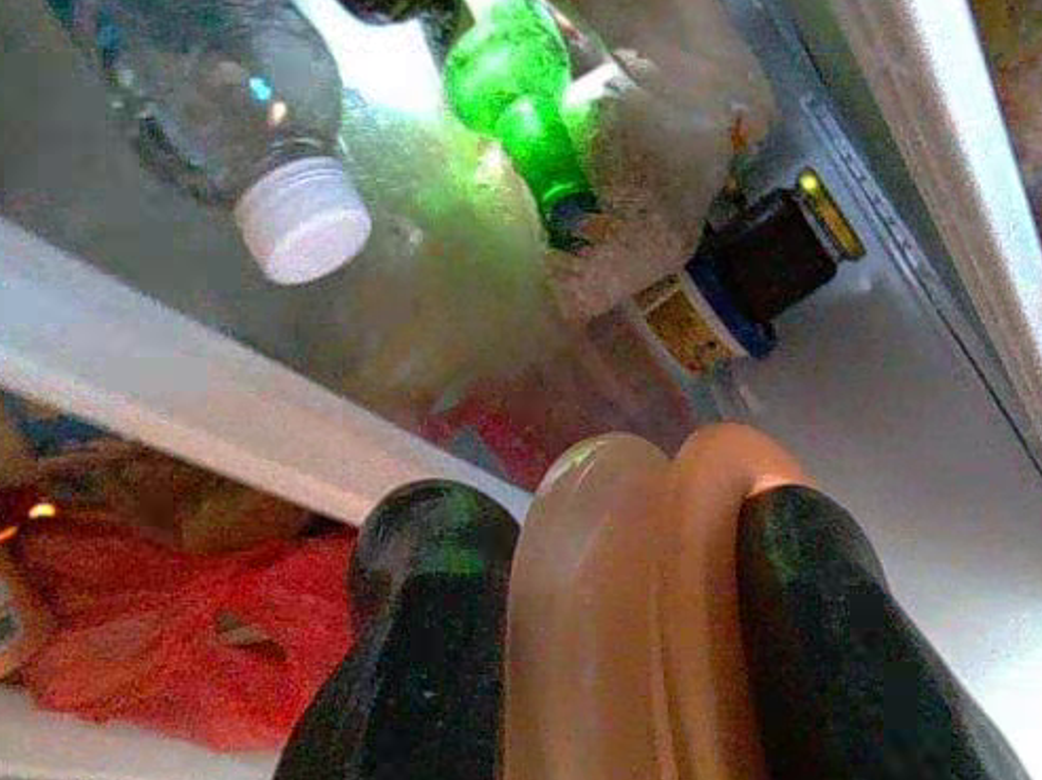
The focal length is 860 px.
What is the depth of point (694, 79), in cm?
43.5
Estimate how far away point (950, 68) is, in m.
0.127
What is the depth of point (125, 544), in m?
0.346
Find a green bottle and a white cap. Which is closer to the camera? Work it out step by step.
Green bottle: pixel (527, 102), depth ~ 42.2 cm
White cap: pixel (303, 216), depth ~ 19.8 cm
Compare the depths: 19.8 < 42.2
Closer to the camera: white cap
